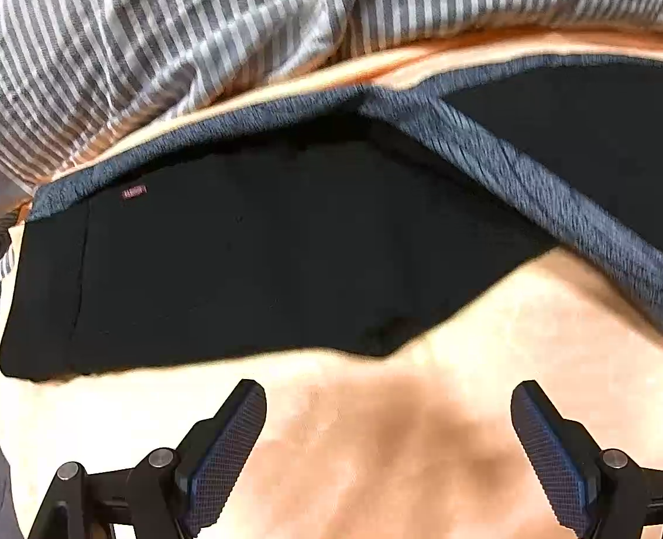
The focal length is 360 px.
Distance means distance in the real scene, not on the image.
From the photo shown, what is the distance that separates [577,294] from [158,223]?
0.939 ft

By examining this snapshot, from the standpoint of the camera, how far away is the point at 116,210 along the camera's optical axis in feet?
0.850

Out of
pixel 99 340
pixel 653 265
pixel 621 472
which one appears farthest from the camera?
pixel 99 340

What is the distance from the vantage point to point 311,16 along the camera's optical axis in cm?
23.7

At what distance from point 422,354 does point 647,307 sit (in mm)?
146

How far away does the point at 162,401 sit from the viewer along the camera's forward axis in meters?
0.193

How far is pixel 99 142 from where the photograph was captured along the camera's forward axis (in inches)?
10.84

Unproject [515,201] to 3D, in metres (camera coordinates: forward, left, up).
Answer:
(0.187, -0.104, 0.041)

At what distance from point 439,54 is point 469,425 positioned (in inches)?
11.67

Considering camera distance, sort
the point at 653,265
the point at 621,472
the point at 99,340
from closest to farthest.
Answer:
the point at 621,472 → the point at 653,265 → the point at 99,340

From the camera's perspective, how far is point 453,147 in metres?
0.202

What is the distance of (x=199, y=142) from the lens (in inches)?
10.14

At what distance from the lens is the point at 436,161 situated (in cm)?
22.7

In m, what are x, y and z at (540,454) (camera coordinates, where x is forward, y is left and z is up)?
(0.076, -0.055, -0.050)

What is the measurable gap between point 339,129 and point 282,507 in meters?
0.250

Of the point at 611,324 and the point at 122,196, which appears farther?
the point at 122,196

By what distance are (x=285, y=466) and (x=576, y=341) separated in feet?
0.572

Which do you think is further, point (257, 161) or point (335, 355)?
point (257, 161)

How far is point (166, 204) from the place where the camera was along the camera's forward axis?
0.253 meters

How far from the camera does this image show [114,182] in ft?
0.887

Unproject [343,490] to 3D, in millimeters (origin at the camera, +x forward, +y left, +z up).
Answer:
(159, -3, -111)

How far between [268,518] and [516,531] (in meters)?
0.133
